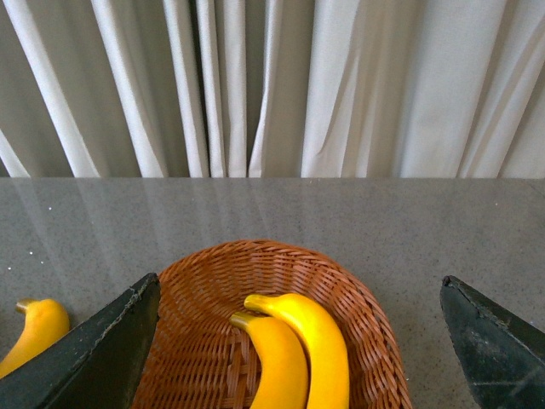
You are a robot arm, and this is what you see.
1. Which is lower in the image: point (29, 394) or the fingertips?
point (29, 394)
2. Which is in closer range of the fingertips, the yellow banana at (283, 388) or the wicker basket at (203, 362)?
the yellow banana
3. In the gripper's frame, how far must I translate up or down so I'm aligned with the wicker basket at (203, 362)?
0.216 m down
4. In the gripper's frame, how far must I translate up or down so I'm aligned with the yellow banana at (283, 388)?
0.174 m down
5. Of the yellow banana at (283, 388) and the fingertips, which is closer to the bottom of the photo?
the yellow banana at (283, 388)
